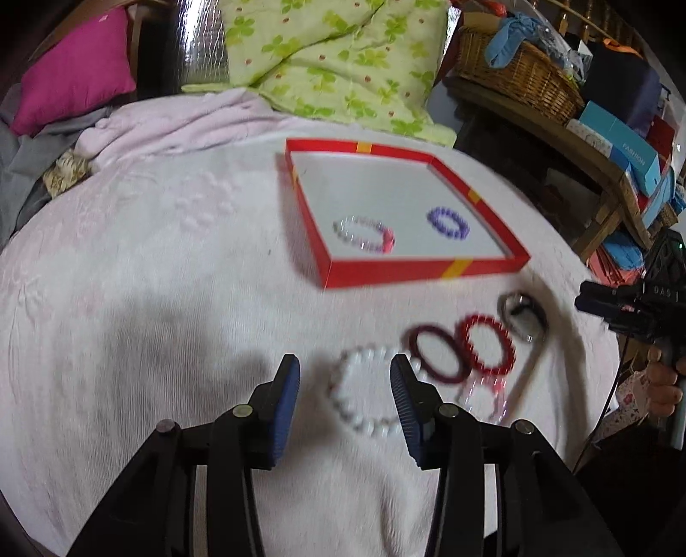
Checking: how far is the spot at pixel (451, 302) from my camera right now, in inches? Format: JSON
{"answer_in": 8.8}
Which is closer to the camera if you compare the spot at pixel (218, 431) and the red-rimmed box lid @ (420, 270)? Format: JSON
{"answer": "spot at pixel (218, 431)"}
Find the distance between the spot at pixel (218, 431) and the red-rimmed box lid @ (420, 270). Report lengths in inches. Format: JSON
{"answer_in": 7.6}
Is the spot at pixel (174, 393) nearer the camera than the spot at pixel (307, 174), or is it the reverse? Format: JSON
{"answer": "spot at pixel (174, 393)"}
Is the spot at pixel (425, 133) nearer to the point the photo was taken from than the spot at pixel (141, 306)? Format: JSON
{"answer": false}
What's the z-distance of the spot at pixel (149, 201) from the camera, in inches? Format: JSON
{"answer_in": 9.2}
